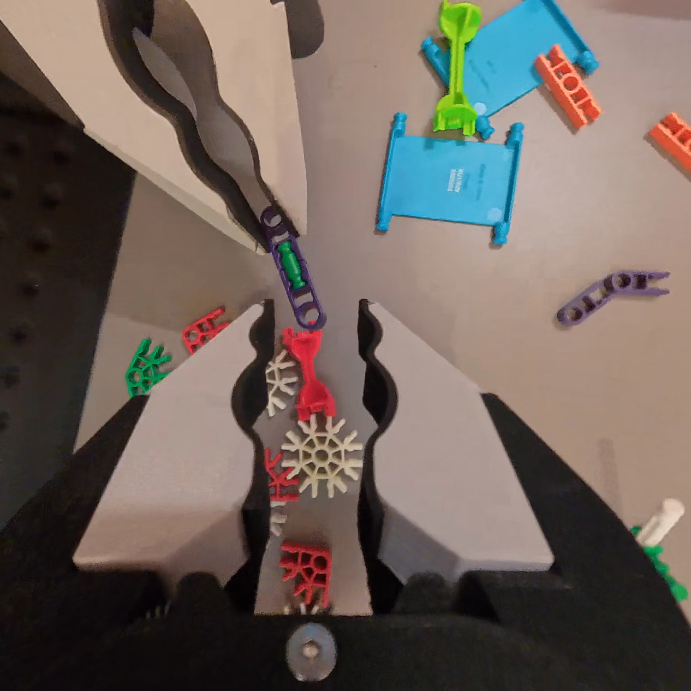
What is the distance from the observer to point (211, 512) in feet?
0.22

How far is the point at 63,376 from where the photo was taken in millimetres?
202

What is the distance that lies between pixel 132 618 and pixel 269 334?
79mm

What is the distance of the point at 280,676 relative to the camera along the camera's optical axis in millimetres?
47

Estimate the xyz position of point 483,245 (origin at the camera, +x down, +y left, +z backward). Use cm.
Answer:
(-4.7, -6.3, -20.9)

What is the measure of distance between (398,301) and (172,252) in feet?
0.38

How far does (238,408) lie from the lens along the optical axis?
3.53 inches

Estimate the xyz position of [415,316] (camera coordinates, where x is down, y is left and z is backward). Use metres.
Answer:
(-0.014, -0.032, -0.208)

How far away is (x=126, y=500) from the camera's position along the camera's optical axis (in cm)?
6.8

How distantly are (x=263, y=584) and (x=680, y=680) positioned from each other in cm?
18.4

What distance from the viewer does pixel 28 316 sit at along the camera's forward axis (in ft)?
0.65

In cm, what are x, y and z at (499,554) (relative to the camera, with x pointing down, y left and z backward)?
(3.0, -2.2, -6.5)

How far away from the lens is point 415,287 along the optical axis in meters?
0.21

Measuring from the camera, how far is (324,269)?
0.695ft

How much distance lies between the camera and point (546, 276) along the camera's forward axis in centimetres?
20.6

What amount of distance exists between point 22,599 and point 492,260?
0.663 feet
